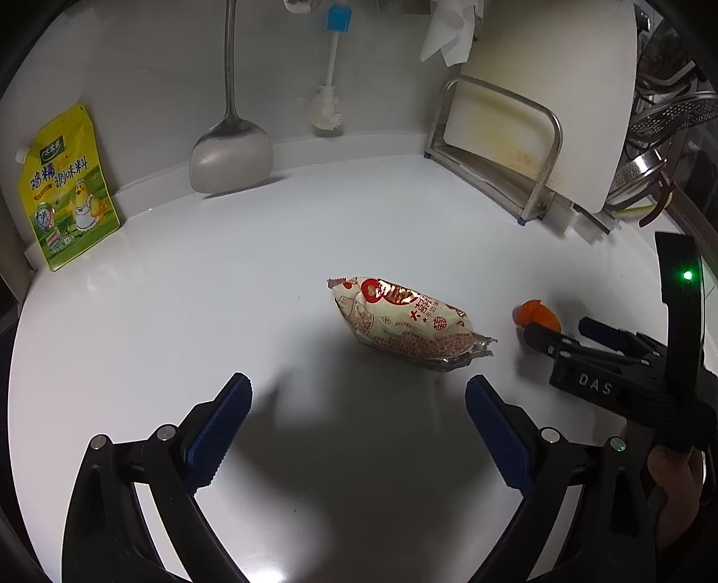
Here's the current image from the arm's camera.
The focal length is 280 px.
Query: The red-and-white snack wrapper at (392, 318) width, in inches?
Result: 1.7 inches
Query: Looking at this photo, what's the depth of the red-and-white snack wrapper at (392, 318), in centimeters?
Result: 17.8 centimeters
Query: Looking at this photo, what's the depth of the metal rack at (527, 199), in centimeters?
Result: 31.9 centimeters
